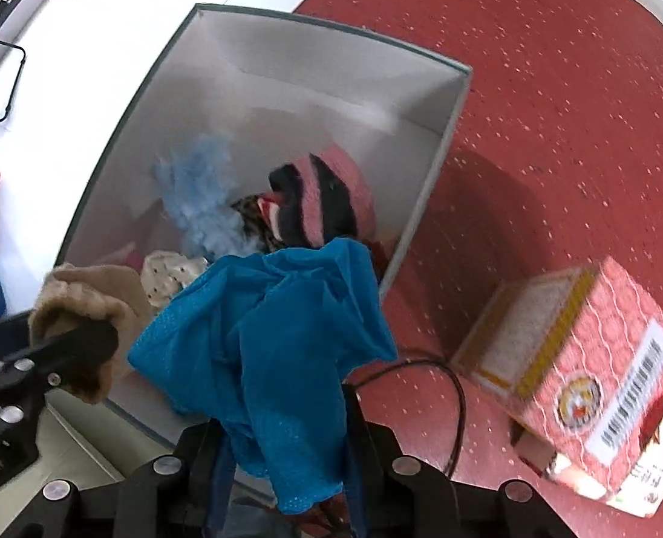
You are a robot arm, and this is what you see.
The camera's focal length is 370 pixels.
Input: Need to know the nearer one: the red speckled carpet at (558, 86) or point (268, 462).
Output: Point (268, 462).
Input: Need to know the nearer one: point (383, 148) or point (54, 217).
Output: Point (383, 148).
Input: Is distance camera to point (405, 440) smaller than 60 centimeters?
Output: Yes.
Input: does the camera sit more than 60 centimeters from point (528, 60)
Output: No.
